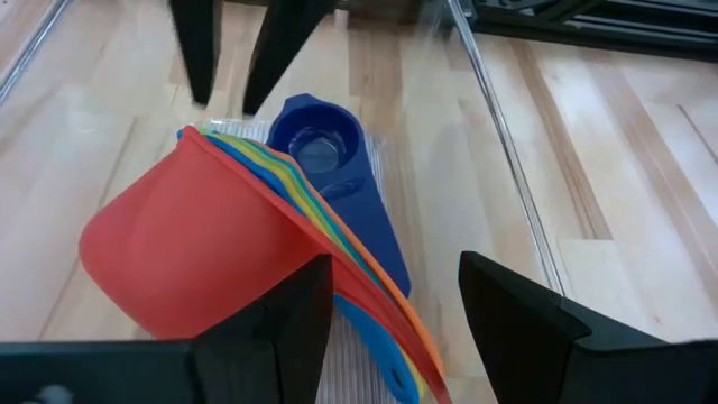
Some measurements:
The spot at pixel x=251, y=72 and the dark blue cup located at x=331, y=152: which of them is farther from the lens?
The dark blue cup located at x=331, y=152
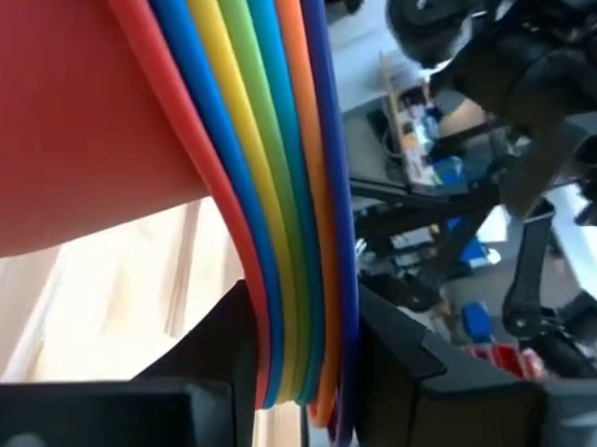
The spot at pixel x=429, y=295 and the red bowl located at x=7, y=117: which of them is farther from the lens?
The spot at pixel x=429, y=295
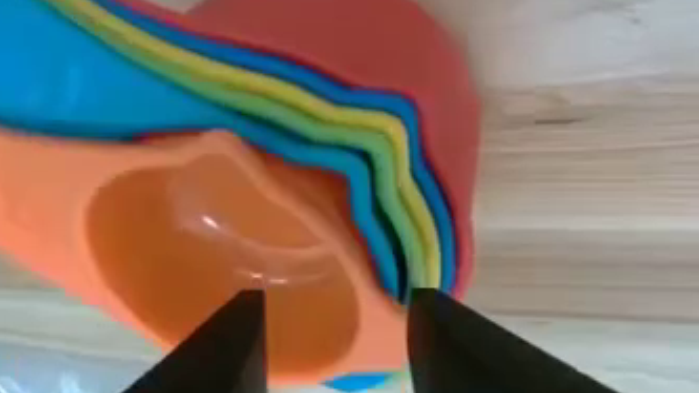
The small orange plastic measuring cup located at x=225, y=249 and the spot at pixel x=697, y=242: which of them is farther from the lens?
The spot at pixel x=697, y=242
